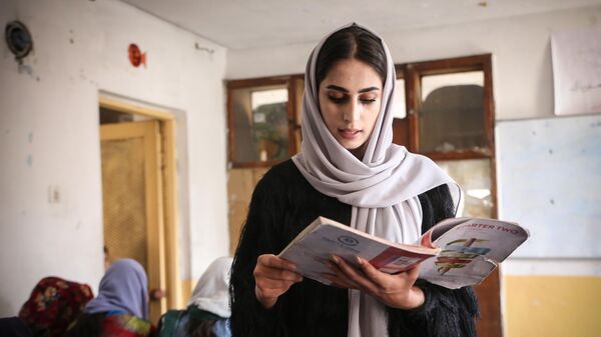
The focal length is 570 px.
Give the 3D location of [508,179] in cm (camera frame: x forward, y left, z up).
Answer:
(364, -134, -7)

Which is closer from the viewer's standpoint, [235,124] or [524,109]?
[524,109]

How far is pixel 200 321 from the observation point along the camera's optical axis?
2191 mm

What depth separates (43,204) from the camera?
2539 millimetres

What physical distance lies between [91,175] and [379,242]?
2.35 meters

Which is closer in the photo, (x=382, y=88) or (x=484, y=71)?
(x=382, y=88)

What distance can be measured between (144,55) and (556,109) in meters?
2.53

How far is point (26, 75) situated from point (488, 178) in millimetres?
2712

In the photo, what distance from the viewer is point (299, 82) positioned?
4.12m

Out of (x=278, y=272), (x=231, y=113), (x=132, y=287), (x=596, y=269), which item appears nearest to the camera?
(x=278, y=272)

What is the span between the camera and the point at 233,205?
4.27m

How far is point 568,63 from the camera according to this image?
138 inches

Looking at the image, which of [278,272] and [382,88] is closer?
[278,272]

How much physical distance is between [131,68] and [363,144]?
237 cm

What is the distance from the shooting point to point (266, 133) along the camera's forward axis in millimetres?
4215

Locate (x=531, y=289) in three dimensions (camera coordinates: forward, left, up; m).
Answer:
(3.57, -1.46, -0.76)

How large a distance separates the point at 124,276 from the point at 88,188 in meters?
0.55

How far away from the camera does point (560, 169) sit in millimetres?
3521

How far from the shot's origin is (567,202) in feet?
11.5

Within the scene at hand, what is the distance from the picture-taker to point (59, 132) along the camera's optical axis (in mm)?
2645

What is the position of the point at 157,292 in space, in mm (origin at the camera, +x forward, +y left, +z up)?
(3684, 927, -807)

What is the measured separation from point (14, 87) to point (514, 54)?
2877 mm

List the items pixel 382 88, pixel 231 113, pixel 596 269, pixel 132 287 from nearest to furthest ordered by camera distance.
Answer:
pixel 382 88, pixel 132 287, pixel 596 269, pixel 231 113
